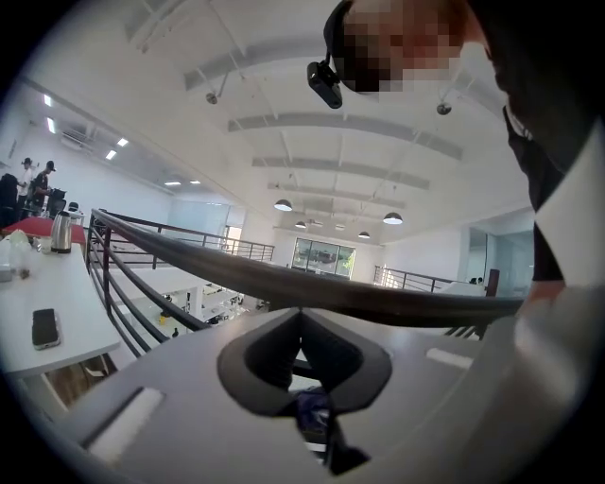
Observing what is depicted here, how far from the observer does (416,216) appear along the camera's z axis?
3.52 m

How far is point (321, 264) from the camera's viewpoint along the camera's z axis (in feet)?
23.13

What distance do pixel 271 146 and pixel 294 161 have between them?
72.4cm

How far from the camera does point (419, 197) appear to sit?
3396 millimetres

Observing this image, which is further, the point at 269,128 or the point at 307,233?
the point at 307,233

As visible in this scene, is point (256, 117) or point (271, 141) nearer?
point (256, 117)

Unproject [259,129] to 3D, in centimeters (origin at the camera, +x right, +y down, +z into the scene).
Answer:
(-86.0, -234.4, 245.9)

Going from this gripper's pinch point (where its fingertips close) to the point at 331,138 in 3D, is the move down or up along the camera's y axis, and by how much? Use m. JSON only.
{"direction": "up", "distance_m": 2.224}

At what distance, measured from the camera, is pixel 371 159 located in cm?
288.6

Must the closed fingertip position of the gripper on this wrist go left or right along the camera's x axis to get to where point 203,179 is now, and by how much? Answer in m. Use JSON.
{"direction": "left", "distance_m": 2.118}

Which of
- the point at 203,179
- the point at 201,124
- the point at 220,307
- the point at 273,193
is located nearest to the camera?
the point at 201,124

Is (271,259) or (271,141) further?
(271,259)

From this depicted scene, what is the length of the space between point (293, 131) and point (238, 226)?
3692 millimetres

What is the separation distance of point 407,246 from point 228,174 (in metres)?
5.71

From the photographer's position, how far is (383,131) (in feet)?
6.43

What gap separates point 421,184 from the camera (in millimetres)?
2953

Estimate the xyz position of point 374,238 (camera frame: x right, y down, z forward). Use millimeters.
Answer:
(3399, -167, 6215)

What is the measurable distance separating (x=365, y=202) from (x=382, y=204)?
25.33 inches

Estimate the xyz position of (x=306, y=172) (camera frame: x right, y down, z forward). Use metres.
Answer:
(0.162, -2.045, 3.957)

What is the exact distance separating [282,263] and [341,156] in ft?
18.52

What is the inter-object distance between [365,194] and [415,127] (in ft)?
8.86

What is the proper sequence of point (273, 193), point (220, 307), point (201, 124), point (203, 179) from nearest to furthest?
point (201, 124) → point (203, 179) → point (220, 307) → point (273, 193)

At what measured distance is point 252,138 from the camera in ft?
9.57

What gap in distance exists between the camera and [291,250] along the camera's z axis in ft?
23.77

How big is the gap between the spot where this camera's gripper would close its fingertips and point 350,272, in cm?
721.0

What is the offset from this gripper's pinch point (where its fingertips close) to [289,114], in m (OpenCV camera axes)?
(-0.222, -2.447, 2.061)

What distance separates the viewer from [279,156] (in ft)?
11.60
